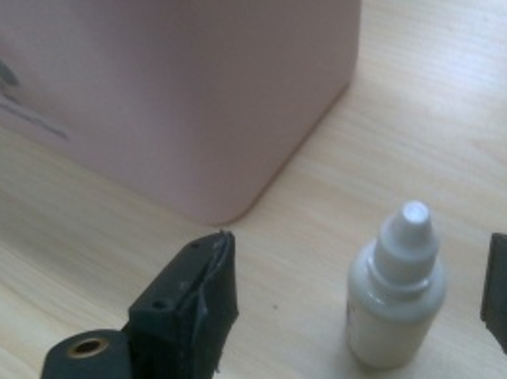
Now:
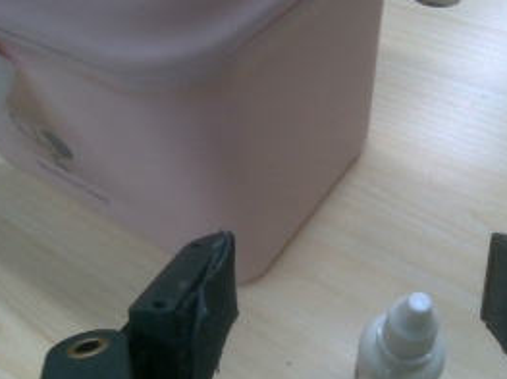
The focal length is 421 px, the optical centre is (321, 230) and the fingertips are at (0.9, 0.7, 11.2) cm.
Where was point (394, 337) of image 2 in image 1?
[386, 258]
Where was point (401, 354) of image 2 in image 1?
[395, 279]
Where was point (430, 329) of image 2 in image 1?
[429, 247]
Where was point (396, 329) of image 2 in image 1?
[388, 248]
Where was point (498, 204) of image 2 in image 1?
[502, 132]
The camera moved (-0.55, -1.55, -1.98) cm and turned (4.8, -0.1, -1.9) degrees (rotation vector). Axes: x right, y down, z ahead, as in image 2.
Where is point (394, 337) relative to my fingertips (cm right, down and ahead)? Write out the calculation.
In image 1: (386, 258)
Lens distortion: small
With the camera's turn undone = (386, 258) rotated by (-4.8, 0.1, 1.9) degrees = (386, 296)
Disparity in y = 296 - 337 = -41 px
Pixels from centre = 296 - 230 = 66 px
Depth = (focal length * move down - pixels from centre * move ahead) / disparity = (421 * (-1.55) - 66 * (-1.98)) / (-41) = (-652.55 - (-130.68)) / (-41) = -521.87 / (-41) = 12.7 cm
Right of the camera = (x - centre x) * depth / focal length = (394 - 321) * 12.7 / 421 = 2.2 cm
Down from the camera = (y - centre y) * depth / focal length = (337 - 230) * 12.7 / 421 = 3.2 cm
Offset = (right, down, depth) - fingertips = (2.2, 3.2, 12.7) - (0.9, 0.7, 11.2) = (1.3, 2.5, 1.5) cm
Would closing now pinch that exact spot? no
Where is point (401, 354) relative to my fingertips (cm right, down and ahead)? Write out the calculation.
In image 1: (395, 279)
Lens distortion: small
With the camera's turn undone = (395, 279) rotated by (-4.8, 0.1, 1.9) degrees = (394, 318)
Disparity in y = 318 - 354 = -36 px
Pixels from centre = 318 - 230 = 88 px
Depth = (focal length * move down - pixels from centre * move ahead) / disparity = (421 * (-1.55) - 88 * (-1.98)) / (-36) = (-652.55 - (-174.24)) / (-36) = -478.31 / (-36) = 13.3 cm
Right of the camera = (x - centre x) * depth / focal length = (401 - 321) * 13.3 / 421 = 2.5 cm
Down from the camera = (y - centre y) * depth / focal length = (354 - 230) * 13.3 / 421 = 3.9 cm
Offset = (right, down, depth) - fingertips = (2.5, 3.9, 13.3) - (0.9, 0.7, 11.2) = (1.6, 3.2, 2.1) cm
Would closing now pinch that exact spot? no
